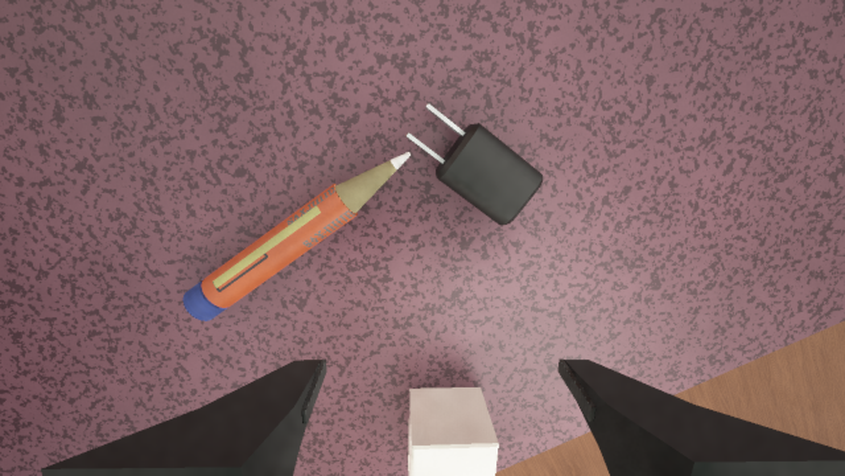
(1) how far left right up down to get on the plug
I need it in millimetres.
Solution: 18 millimetres right and 54 millimetres up, roughly.
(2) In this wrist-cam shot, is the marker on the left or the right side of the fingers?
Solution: Easy: left.
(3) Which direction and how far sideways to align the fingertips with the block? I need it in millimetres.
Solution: It's 6 millimetres right.
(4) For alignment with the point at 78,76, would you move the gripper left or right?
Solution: Hmm, left.
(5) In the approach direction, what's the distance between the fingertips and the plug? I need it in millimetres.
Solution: About 40 millimetres along the axis.
